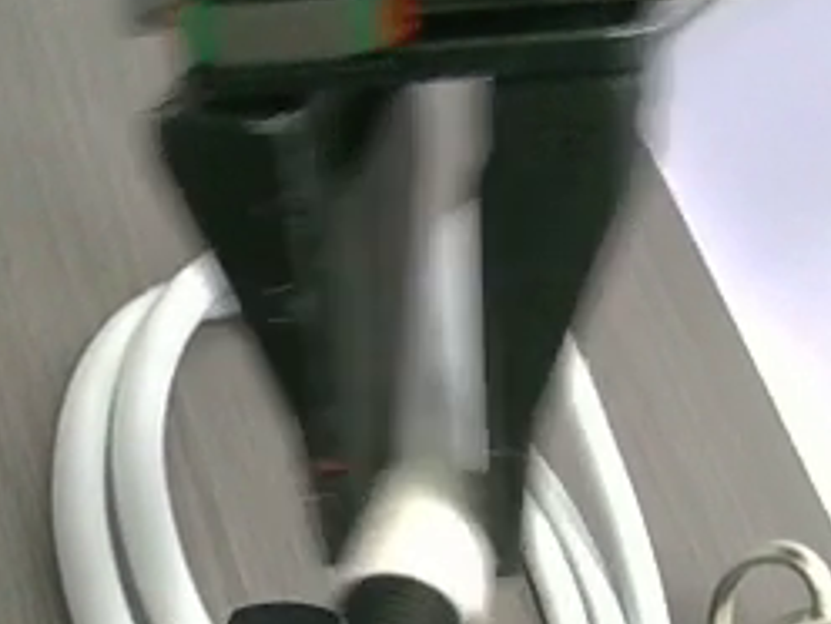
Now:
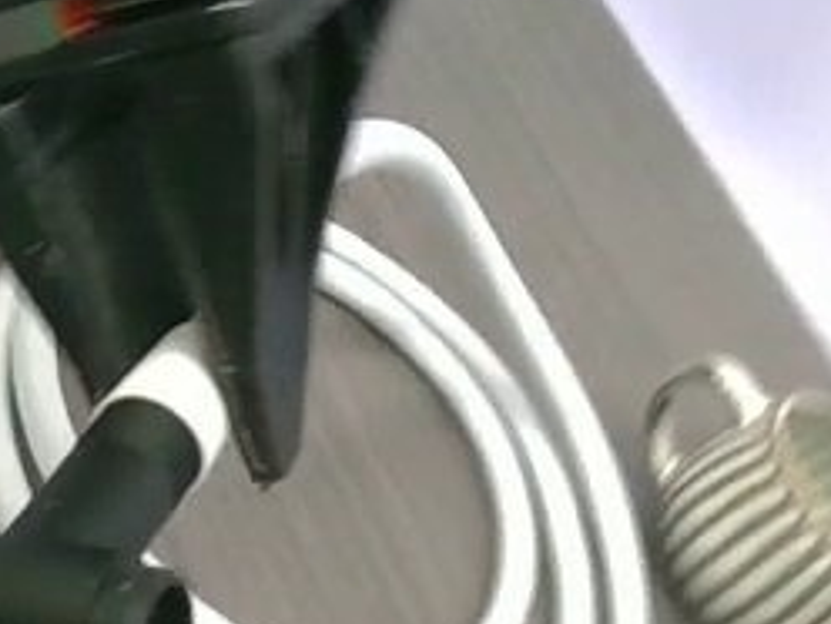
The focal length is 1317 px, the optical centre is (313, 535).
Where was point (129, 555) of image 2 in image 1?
moved
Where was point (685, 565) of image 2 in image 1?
out of view
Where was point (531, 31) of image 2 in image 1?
hidden
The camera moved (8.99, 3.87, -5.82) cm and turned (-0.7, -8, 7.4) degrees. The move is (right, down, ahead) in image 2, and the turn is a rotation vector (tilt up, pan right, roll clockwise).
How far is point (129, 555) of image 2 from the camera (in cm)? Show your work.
In image 1: it moved, so can't triangulate
Estimated depth ≈ 19.6 cm
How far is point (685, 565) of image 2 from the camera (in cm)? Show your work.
In image 1: out of view, so can't triangulate
Estimated depth ≈ 51.3 cm
